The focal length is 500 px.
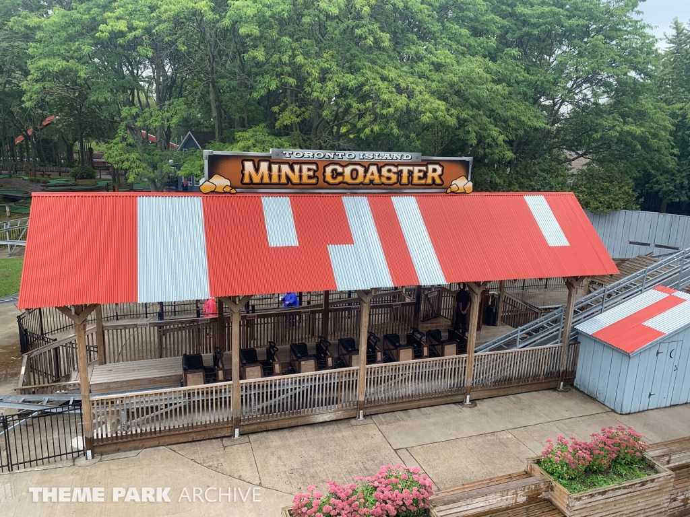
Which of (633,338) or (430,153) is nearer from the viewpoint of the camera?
(633,338)

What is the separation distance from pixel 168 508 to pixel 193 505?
0.38 meters

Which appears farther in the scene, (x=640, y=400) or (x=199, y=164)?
(x=199, y=164)

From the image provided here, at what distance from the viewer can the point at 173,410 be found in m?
9.52

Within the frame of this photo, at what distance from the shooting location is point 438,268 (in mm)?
10672

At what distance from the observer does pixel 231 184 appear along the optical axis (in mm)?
10789

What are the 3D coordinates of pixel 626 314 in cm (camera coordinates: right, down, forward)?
(699, 138, 1248)

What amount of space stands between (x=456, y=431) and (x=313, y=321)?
5.03 m

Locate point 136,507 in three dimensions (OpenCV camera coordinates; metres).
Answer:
(-3.26, 3.91, 7.88)

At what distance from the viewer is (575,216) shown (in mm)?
12961

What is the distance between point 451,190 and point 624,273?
462 inches

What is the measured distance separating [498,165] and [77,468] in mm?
22340

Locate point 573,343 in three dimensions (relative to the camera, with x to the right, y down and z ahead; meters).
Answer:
(5.66, 2.12, 12.49)

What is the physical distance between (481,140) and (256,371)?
16.3 metres

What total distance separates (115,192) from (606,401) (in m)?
11.8

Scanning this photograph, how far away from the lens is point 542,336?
42.2ft

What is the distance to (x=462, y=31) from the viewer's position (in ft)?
72.2

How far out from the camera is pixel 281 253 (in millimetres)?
10023

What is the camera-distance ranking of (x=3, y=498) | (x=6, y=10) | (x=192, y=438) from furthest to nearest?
(x=6, y=10) → (x=192, y=438) → (x=3, y=498)

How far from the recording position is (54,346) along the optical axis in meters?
11.7

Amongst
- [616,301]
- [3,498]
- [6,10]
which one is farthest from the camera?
[6,10]

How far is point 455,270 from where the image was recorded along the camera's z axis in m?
10.7

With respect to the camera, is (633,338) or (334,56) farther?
(334,56)
